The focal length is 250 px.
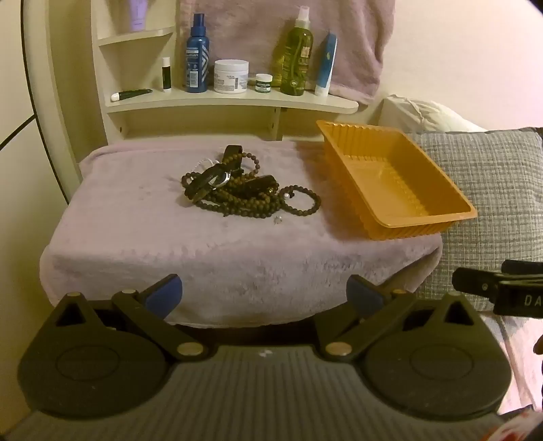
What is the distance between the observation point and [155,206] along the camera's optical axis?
0.331m

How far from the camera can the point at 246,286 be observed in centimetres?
31.3

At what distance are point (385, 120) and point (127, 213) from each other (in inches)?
24.06

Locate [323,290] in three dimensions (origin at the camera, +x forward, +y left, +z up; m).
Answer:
(0.349, -0.084, -0.109)

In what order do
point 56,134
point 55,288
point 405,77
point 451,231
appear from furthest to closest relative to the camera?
point 405,77
point 56,134
point 451,231
point 55,288

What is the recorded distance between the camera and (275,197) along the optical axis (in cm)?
34.8

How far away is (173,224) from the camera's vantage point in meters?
0.311

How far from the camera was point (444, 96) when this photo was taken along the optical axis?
547mm

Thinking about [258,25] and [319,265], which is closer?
[319,265]

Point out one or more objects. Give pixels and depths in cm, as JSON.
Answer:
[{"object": "lilac fleece-covered tabletop", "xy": [169, 244], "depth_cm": 28.8}]

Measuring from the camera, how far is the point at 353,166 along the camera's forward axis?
0.467 metres

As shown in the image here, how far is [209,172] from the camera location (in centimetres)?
32.6

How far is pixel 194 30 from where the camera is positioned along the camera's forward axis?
335mm

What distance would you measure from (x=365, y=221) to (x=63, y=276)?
43.0 cm

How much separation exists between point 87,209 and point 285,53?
43.2 cm

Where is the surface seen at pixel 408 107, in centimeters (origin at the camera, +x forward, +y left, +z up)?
(48.9, -33.9, 25.7)

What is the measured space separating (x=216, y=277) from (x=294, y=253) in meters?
0.101

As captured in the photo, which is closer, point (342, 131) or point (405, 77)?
point (342, 131)
